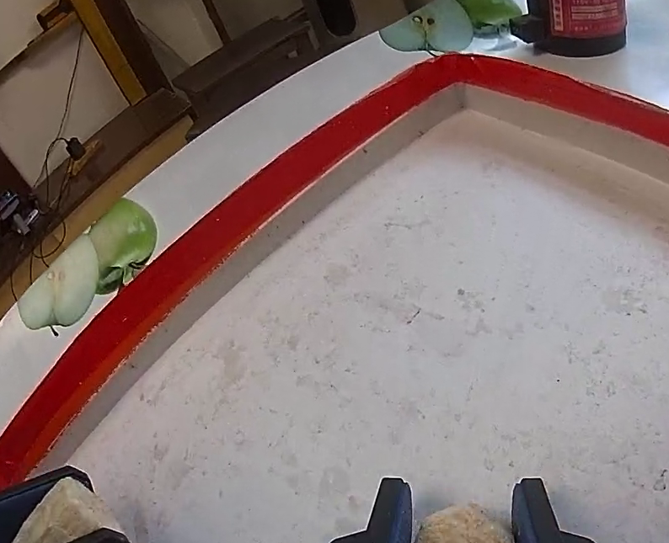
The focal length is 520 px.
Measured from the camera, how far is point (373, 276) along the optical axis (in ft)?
0.607

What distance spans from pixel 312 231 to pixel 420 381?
0.297 feet

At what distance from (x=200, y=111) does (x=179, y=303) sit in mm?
1361

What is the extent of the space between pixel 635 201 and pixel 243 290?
154 mm

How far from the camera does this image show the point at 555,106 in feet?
0.636

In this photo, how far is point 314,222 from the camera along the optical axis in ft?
0.724

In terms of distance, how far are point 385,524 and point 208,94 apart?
139.6 cm

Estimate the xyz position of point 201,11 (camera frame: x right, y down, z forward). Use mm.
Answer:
(-537, -970, 1725)

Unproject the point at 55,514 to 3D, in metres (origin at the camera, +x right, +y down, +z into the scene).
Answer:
(-0.086, 0.064, 0.124)

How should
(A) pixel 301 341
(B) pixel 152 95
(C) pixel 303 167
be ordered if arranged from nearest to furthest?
1. (A) pixel 301 341
2. (C) pixel 303 167
3. (B) pixel 152 95

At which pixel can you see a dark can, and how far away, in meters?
(578, 8), 0.232 meters

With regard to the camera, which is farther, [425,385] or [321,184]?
[321,184]

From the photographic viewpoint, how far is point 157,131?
1.570 metres

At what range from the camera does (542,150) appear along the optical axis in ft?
0.655

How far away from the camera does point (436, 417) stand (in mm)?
140

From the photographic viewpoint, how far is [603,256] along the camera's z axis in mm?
154

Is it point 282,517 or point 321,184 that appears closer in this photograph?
point 282,517

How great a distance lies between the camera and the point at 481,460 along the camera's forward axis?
12.6 cm
